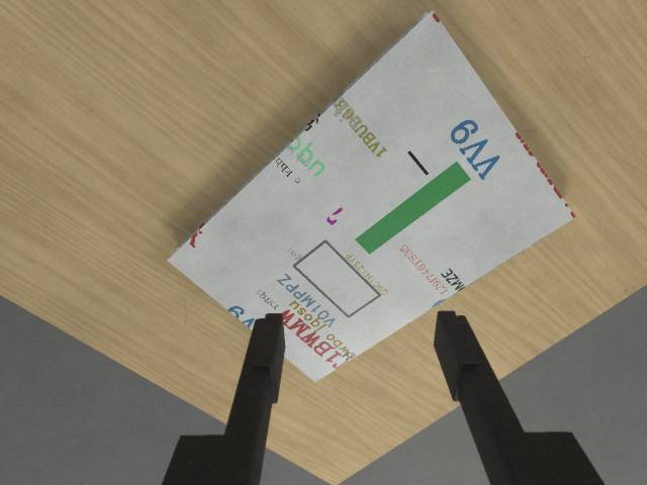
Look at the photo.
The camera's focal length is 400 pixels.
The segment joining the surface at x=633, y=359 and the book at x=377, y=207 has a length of 0.22 m.
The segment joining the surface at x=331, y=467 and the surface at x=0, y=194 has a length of 0.32 m.
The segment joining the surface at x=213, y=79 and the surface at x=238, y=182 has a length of 0.06 m.
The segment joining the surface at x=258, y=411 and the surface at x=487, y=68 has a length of 0.19 m.
